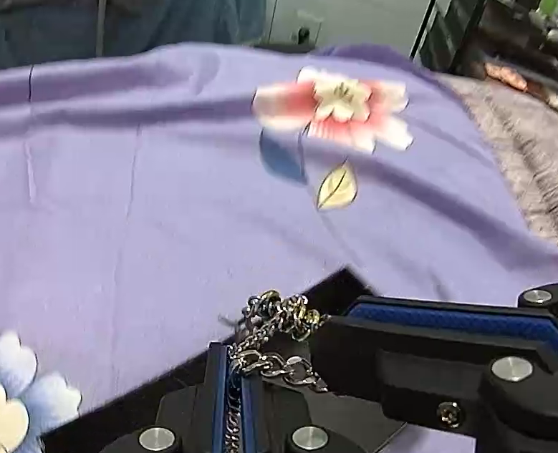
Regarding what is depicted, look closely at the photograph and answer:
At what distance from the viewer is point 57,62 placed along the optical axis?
0.786m

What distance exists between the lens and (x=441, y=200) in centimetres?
35.1

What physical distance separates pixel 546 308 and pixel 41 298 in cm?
28.0

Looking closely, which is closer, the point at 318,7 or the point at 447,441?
the point at 447,441

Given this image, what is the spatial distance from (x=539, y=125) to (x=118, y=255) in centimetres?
48.4

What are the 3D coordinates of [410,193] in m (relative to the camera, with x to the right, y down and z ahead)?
(0.110, -0.028, 0.356)

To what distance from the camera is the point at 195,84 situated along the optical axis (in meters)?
0.426

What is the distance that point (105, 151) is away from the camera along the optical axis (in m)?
0.359

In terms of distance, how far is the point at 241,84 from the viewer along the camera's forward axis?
1.367 feet

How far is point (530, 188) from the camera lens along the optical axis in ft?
1.367

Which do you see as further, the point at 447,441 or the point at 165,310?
the point at 165,310

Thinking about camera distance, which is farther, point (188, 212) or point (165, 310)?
point (188, 212)

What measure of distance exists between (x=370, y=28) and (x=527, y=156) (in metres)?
1.006

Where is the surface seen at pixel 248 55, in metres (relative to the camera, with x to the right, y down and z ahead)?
(-0.031, -0.190, 0.461)

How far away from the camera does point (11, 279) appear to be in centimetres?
26.1

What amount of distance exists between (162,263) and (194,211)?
0.172ft

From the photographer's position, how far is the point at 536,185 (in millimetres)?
423

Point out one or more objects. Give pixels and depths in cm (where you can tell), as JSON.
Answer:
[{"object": "silver chain", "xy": [277, 325]}, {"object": "purple flowered sheet", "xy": [91, 188], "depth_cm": 32.8}, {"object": "black tray", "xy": [332, 283], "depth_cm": 25.4}]
